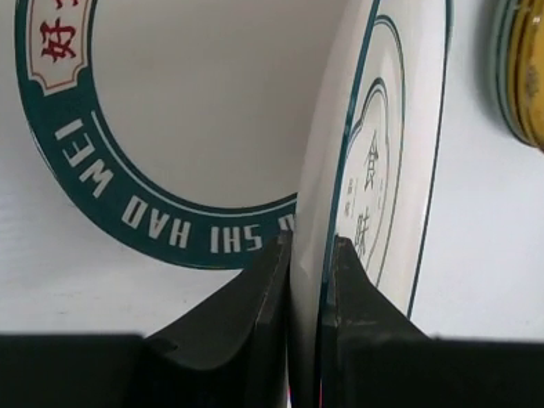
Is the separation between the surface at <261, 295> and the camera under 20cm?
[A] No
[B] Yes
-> [B]
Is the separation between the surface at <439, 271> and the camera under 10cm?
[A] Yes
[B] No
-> [B]
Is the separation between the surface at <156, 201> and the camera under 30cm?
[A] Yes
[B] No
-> [A]
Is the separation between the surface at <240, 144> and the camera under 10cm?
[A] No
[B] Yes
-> [A]
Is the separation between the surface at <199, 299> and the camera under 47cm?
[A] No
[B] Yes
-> [B]
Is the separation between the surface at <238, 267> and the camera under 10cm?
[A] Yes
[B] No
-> [B]
